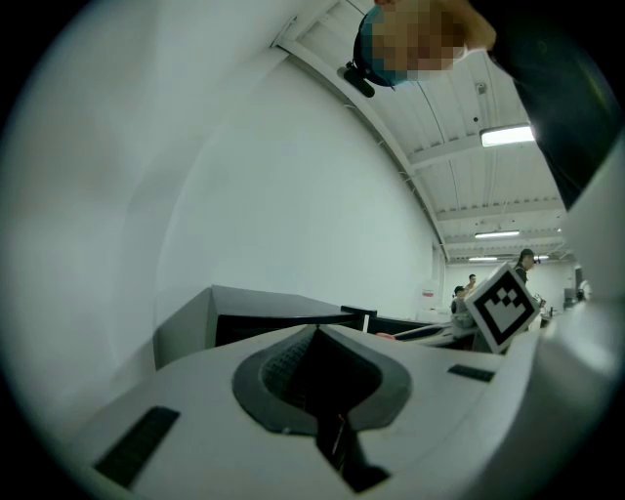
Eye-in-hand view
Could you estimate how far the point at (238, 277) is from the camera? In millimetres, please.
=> 508 millimetres
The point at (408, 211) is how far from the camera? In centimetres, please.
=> 188.6 centimetres
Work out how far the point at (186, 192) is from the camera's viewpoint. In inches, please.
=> 15.3 inches
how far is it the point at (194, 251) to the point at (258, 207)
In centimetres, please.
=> 29.6 centimetres
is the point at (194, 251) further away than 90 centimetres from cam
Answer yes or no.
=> no
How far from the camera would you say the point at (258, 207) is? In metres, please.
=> 0.578 metres
